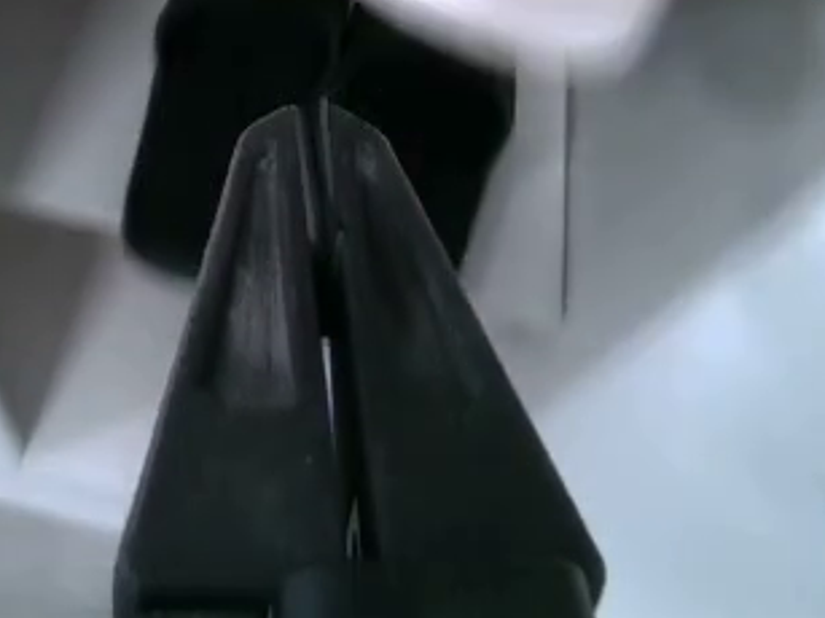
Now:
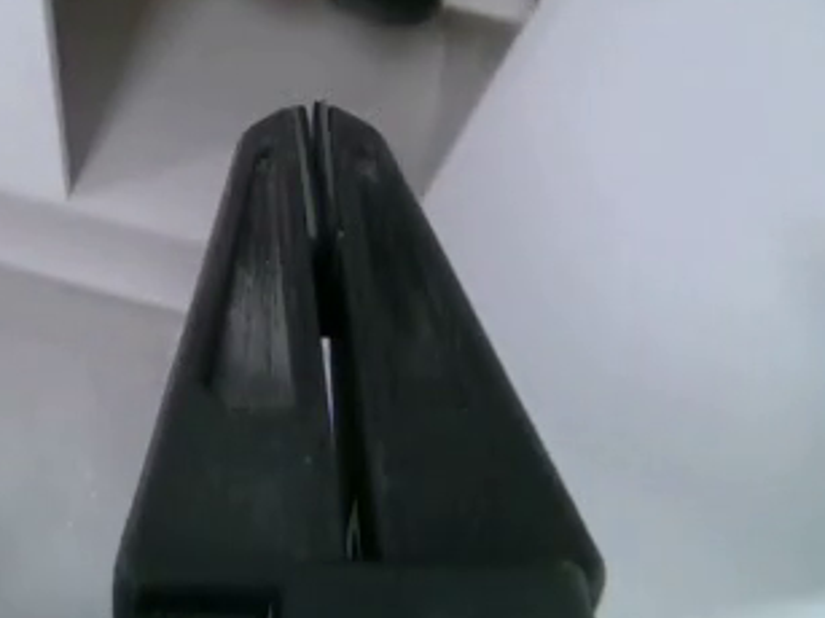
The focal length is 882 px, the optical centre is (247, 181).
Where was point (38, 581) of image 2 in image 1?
out of view
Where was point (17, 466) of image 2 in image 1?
out of view
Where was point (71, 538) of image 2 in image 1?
out of view
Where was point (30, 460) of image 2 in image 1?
out of view
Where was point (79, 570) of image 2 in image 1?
out of view
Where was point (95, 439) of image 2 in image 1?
out of view
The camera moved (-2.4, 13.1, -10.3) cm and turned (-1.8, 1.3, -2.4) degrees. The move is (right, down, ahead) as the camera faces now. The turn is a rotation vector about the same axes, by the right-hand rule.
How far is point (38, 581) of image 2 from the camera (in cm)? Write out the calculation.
Same point in image 1: out of view, so can't triangulate
Depth ≈ 65.5 cm
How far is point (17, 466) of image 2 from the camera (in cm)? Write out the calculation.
Same point in image 1: out of view, so can't triangulate
Depth ≈ 69.5 cm
